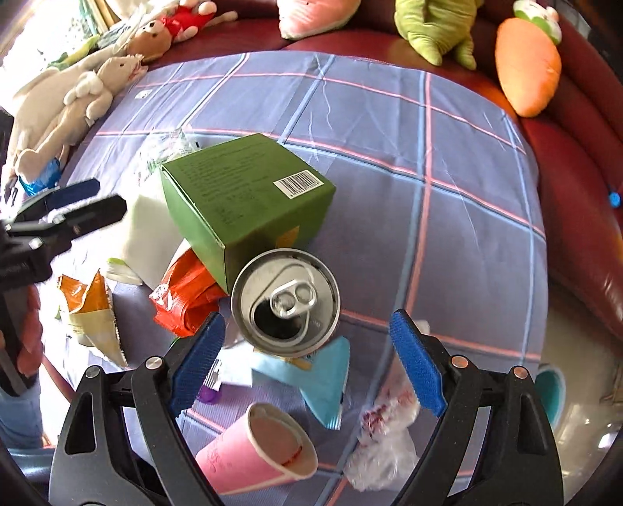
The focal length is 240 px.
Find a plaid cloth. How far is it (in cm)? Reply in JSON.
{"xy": [433, 227], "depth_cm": 22.1}
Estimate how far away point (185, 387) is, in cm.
6.6
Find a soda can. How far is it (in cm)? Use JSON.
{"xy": [284, 294], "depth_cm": 11.7}
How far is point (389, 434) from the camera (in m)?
0.143
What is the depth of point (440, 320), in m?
0.193
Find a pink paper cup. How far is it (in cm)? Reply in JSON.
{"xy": [264, 450], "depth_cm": 11.4}
